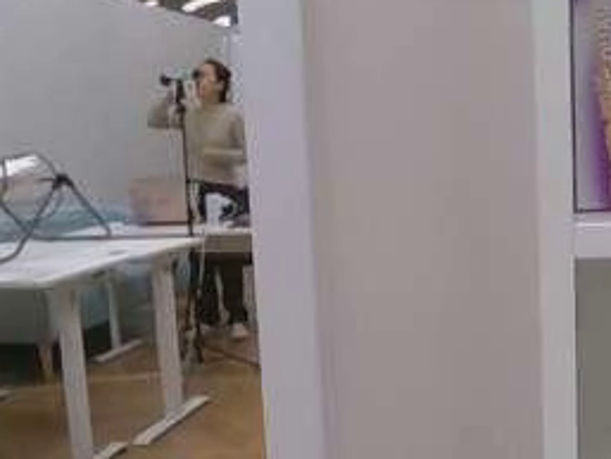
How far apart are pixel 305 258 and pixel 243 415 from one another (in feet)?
10.140

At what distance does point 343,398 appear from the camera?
0.794 m

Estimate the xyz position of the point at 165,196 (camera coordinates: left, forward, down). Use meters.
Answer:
(0.686, 4.688, -0.163)

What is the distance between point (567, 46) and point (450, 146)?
10.67 inches

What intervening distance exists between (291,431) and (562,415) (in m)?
0.347

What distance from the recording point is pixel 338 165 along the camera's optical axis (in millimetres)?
772

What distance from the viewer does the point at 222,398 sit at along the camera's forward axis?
13.164 feet

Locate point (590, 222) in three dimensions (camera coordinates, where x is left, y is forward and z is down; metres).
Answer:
(-0.153, 0.495, -0.004)

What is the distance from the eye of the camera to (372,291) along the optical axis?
2.546 feet

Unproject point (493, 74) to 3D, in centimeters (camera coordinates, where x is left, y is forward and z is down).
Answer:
(-14.7, 72.7, -12.0)

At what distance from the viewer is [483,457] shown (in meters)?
0.764

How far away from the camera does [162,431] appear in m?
3.628

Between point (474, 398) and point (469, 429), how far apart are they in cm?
2.7

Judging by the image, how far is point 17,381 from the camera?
4.455 metres

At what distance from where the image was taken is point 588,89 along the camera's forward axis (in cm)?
52.9

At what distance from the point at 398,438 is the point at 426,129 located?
0.854ft

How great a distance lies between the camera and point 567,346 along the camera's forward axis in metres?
0.485
